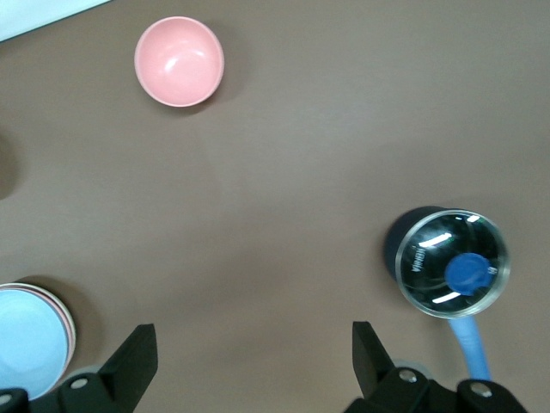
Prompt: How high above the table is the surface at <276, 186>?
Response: about 0.0 inches

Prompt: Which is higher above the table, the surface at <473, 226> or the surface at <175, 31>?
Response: the surface at <473, 226>

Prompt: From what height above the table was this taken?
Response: about 23.0 inches

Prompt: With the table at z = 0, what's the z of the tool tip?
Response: about 16.9 inches

